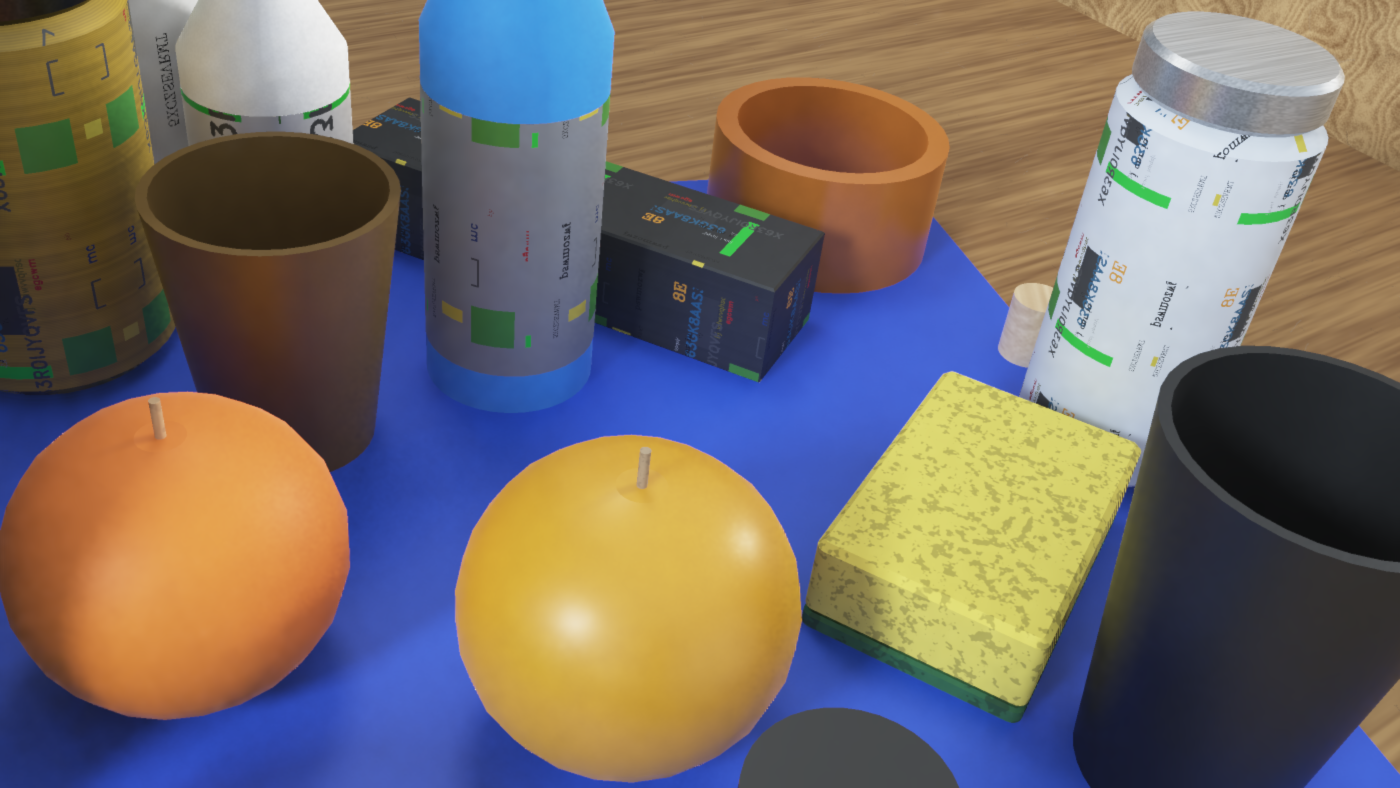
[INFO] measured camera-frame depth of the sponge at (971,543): 360 millimetres
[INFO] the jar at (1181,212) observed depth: 372 millimetres
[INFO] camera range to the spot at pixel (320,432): 388 millimetres
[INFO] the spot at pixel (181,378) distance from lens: 430 millimetres
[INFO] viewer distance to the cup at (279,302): 350 millimetres
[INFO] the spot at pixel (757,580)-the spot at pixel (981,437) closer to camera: the spot at pixel (757,580)
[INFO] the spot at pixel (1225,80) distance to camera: 351 millimetres
